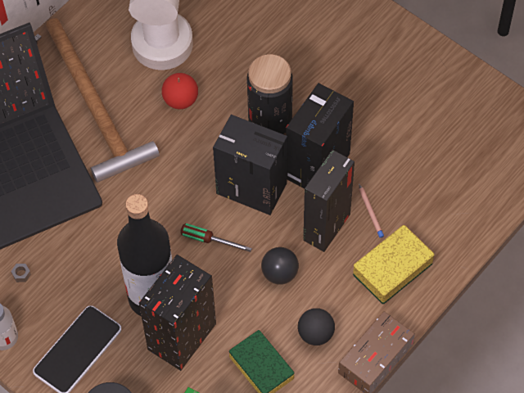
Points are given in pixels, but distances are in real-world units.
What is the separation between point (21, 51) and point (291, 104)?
17.16 inches

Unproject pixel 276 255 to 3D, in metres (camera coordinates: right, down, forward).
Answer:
(0.022, 0.090, 2.416)

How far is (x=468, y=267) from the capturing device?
246.6 centimetres

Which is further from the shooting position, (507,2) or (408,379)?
(507,2)

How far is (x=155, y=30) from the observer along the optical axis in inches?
101.71

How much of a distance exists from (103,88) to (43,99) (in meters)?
0.108

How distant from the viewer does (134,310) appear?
242.9cm

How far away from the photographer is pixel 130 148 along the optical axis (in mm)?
2577

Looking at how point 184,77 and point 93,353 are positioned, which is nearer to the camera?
point 93,353

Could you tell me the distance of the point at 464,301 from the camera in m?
3.455

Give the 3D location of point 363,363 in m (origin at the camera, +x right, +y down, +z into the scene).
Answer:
(0.152, 0.249, 2.343)

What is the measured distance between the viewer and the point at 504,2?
3.682 metres

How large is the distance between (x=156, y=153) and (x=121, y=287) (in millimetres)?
237

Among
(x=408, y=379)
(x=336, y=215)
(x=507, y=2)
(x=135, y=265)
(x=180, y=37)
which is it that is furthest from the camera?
(x=507, y=2)

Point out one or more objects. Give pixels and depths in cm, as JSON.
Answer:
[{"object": "nut", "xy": [20, 268], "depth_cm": 246.6}, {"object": "screwdriver", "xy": [207, 237], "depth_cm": 247.5}]

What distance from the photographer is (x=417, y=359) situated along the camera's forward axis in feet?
11.122

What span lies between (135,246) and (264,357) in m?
0.279

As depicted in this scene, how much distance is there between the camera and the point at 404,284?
243.7cm
